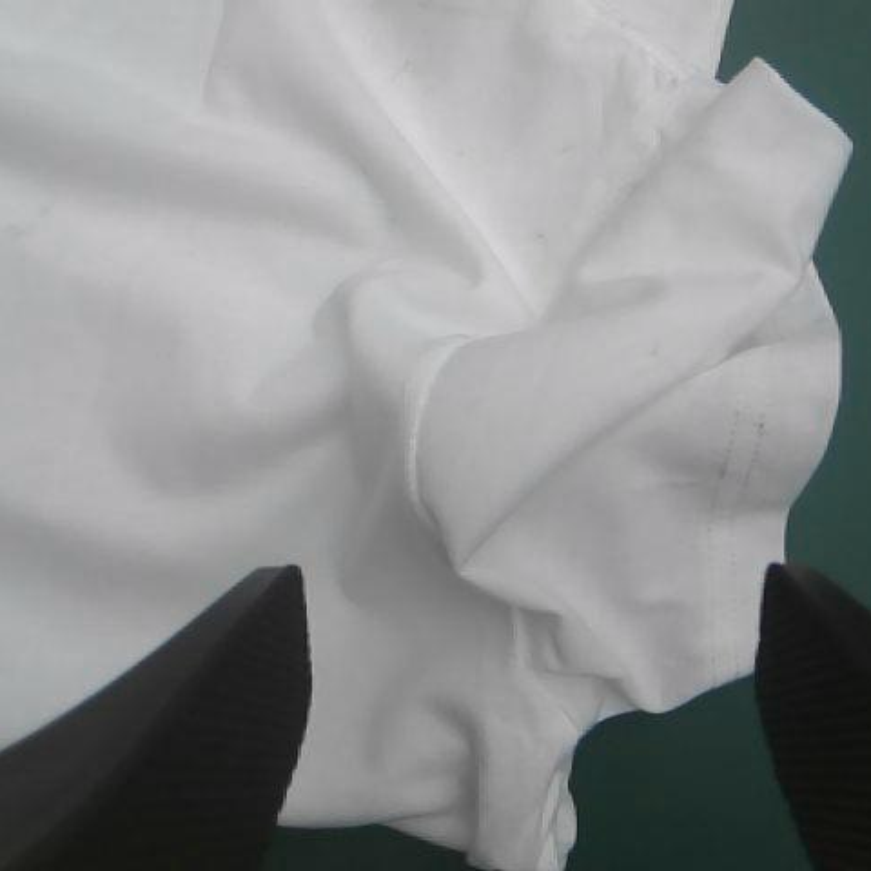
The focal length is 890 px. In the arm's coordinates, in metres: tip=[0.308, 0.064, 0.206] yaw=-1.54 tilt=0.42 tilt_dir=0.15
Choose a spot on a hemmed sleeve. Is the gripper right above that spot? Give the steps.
Hemmed sleeve: pixel (617, 452)
Where the gripper would land: (541, 545)
Gap right in the image ≈ 0.018 m
Gap up in the image ≈ 0.023 m
Image right, in the arm's axes = (cos(yaw), sin(yaw)) = (cos(-1.54), sin(-1.54)) = (0.031, -1.000)
Image up, in the arm's axes = (-sin(yaw), cos(yaw)) = (1.000, 0.031)
Move = gap right × image right + gap up × image up = 0.018 × (0.031, -1.000) + 0.023 × (1.000, 0.031) = (0.024, -0.017) m
Target = tip + move = (0.308, 0.064) + (0.024, -0.017) = (0.332, 0.047) m
Distance to move = √(0.024² + (-0.017)²) = 0.029 m
Lined up (within 0.02 m)? 0.029 ≥ 0.02, so no
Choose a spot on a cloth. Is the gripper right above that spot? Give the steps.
Cloth: pixel (420, 300)
Where the gripper would land: (541, 545)
Gap right in the image ≈ -0.035 m
Gap up in the image ≈ 0.064 m
Image right, in the arm's axes = (cos(yaw), sin(yaw)) = (cos(-1.54), sin(-1.54)) = (0.031, -1.000)
Image up, in the arm's axes = (-sin(yaw), cos(yaw)) = (1.000, 0.031)
Move = gap right × image right + gap up × image up = -0.035 × (0.031, -1.000) + 0.064 × (1.000, 0.031) = (0.063, 0.037) m
Target = tip + move = (0.308, 0.064) + (0.063, 0.037) = (0.371, 0.101) m
Distance to move = √(0.063² + 0.037²) = 0.073 m
Lined up (within 0.02 m)? 0.073 ≥ 0.02, so no
